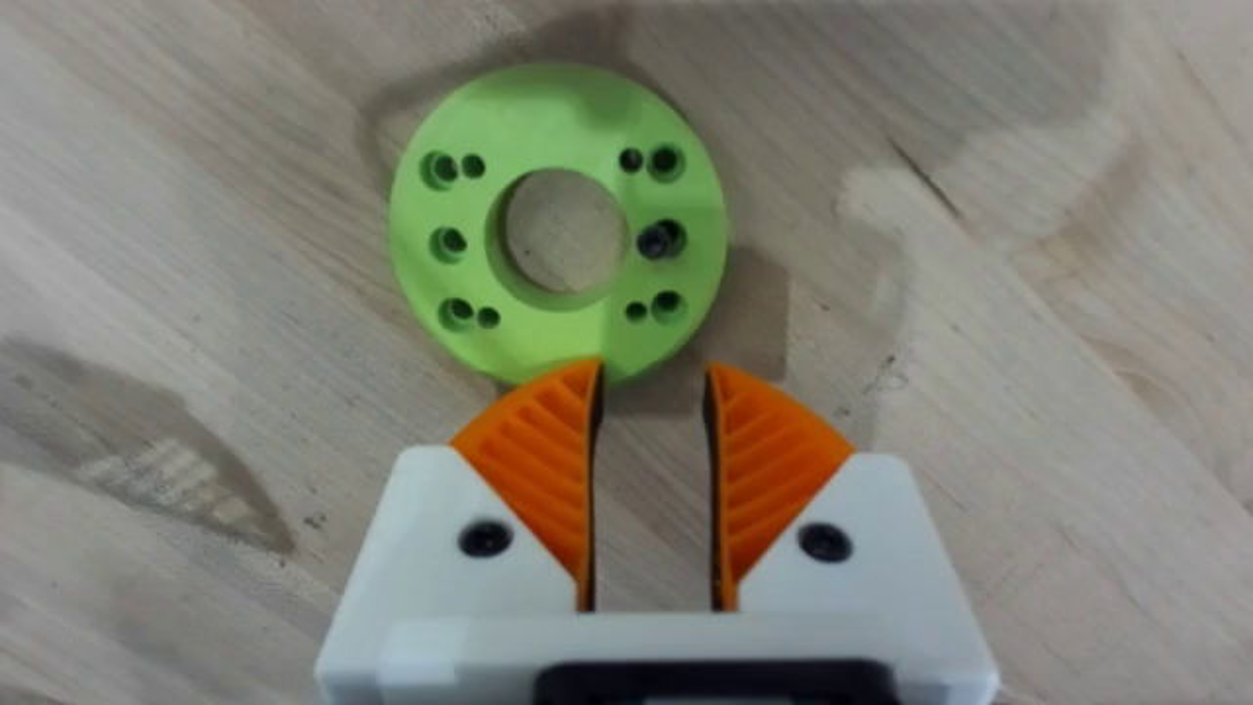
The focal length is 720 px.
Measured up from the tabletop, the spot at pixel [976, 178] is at 0.0 inches.
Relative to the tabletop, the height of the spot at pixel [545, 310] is 0.8 inches.
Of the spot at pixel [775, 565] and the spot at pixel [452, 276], the spot at pixel [775, 565] is higher.
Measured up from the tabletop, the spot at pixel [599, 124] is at 0.8 inches.
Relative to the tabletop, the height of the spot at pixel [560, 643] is 5.3 inches.
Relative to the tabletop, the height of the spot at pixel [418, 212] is 0.8 inches.
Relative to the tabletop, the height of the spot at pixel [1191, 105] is 0.0 inches.
